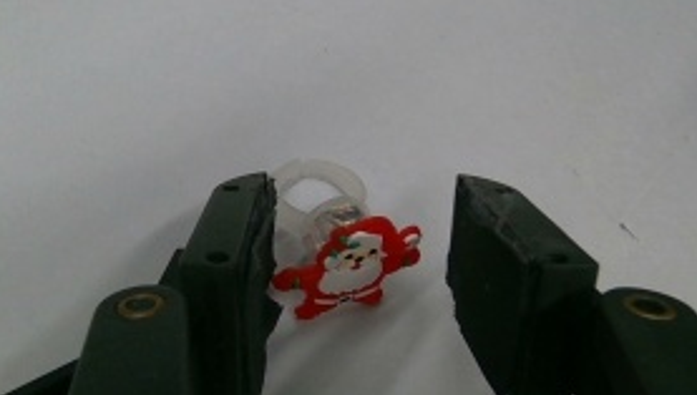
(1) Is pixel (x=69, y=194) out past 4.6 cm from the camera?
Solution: Yes.
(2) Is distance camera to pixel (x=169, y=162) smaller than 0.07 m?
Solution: No.
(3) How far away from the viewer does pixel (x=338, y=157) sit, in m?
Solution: Looks like 0.117 m.
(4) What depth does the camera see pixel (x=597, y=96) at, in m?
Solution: That's 0.151 m.
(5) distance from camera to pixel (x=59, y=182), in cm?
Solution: Around 9.7 cm.
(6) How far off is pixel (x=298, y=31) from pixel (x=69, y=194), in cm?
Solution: They're about 6.5 cm apart.
